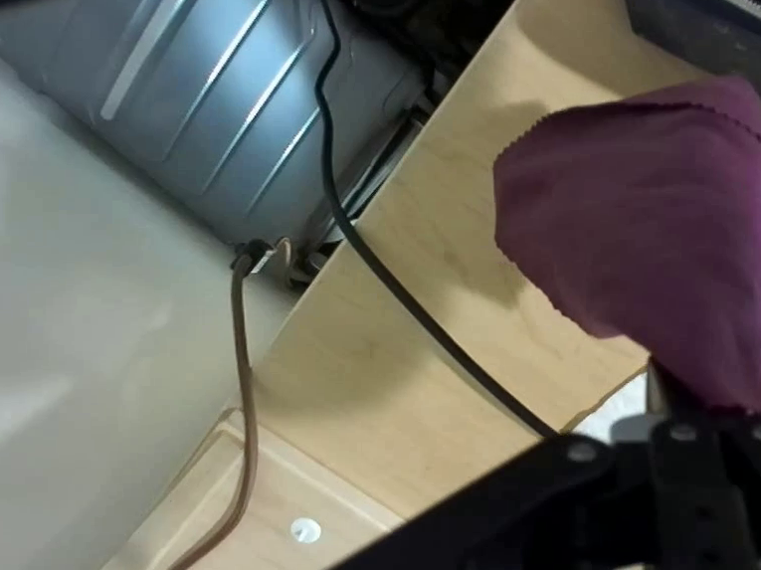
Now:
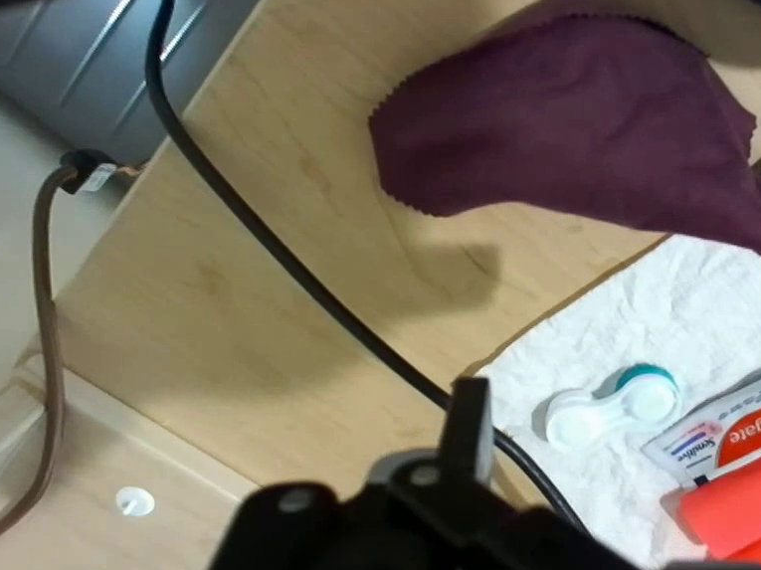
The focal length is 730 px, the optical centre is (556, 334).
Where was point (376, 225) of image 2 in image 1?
[501, 301]
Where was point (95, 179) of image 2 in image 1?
[260, 263]
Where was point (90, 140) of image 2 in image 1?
[226, 224]
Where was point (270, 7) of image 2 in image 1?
[425, 141]
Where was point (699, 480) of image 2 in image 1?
out of view
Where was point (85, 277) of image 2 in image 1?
[275, 349]
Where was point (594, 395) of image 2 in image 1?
hidden
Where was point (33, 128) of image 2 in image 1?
[178, 215]
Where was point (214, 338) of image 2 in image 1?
[371, 395]
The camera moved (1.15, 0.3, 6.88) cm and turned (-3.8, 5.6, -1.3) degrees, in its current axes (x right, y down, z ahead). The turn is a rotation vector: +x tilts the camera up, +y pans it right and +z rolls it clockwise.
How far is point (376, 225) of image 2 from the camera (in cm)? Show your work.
Match in image 1: (501, 301)
Lens distortion: small
Corrected for the turn = (501, 301) rotated by (3.8, -5.6, 1.3) degrees = (429, 249)
Disparity in x = 429 - 376 = 53 px
Pixels from centre = 429 - 556 = -127 px
Depth = (focal length * move right - pixels from centre * move ahead) / disparity = (730 * 1.15 - (-127) * 6.88) / 53 = (839.5 - (-873.76)) / 53 = 1713.26 / 53 = 32.3 cm
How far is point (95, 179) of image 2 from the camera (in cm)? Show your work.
Match in image 1: (260, 263)
Lens distortion: small
Corrected for the turn = (260, 263) rotated by (3.8, -5.6, 1.3) degrees = (172, 201)
Disparity in x = 172 - 95 = 77 px
Pixels from centre = 172 - 556 = -384 px
Depth = (focal length * move right - pixels from centre * move ahead) / disparity = (730 * 1.15 - (-384) * 6.88) / 77 = (839.5 - (-2641.92)) / 77 = 3481.42 / 77 = 45.2 cm
